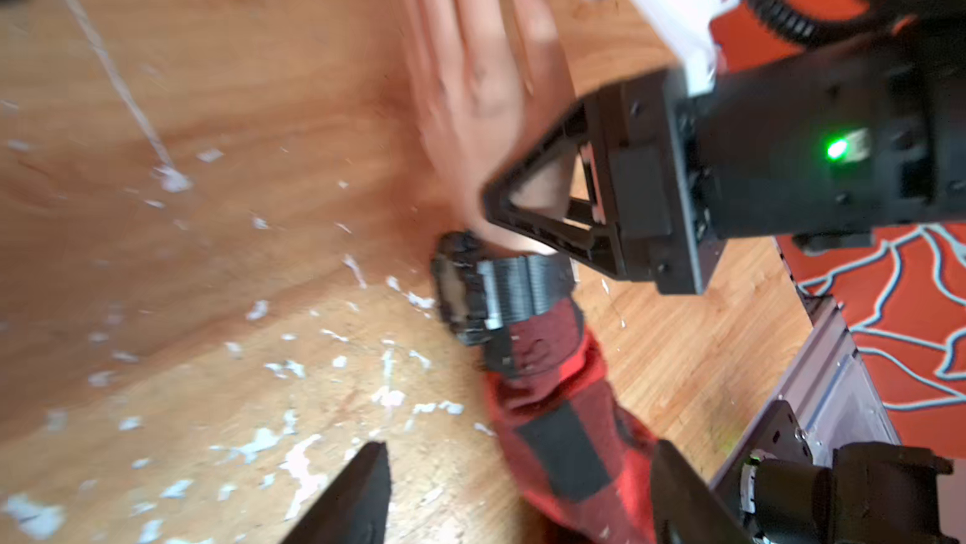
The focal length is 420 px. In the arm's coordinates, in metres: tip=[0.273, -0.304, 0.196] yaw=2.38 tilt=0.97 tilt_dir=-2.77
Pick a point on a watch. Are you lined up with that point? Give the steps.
Watch: at (494, 292)
Spot straight below the gripper: (352, 426)
Gap right in the picture ≈ 0.040 m
Gap up in the picture ≈ 0.058 m
Picture right, in the arm's axes = (cos(yaw), sin(yaw)) = (cos(2.38), sin(2.38)) = (-0.724, 0.690)
Picture up, in the arm's axes = (-sin(yaw), cos(yaw)) = (-0.690, -0.724)
Move = gap right × picture right + gap up × picture up = 0.040 × (-0.724, 0.690) + 0.058 × (-0.690, -0.724) = (-0.069, -0.014) m
Target = tip + move = (0.273, -0.304) + (-0.069, -0.014) = (0.204, -0.318) m
Length of the move = √((-0.069)² + (-0.014)²) = 0.070 m
Lined up (within 0.02 m)? 0.070 ≥ 0.02, so no
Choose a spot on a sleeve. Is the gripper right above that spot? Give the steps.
Sleeve: at (578, 447)
Spot straight below the gripper: (352, 426)
Gap right in the picture ≈ 0.095 m
Gap up in the picture ≈ -0.009 m
Picture right, in the arm's axes = (cos(yaw), sin(yaw)) = (cos(2.38), sin(2.38)) = (-0.724, 0.690)
Picture up, in the arm's axes = (-sin(yaw), cos(yaw)) = (-0.690, -0.724)
Move = gap right × picture right + gap up × picture up = 0.095 × (-0.724, 0.690) + (-0.009) × (-0.690, -0.724) = (-0.063, 0.072) m
Target = tip + move = (0.273, -0.304) + (-0.063, 0.072) = (0.210, -0.232) m
Length of the move = √((-0.063)² + 0.072²) = 0.096 m
Lined up (within 0.02 m)? 0.096 ≥ 0.02, so no
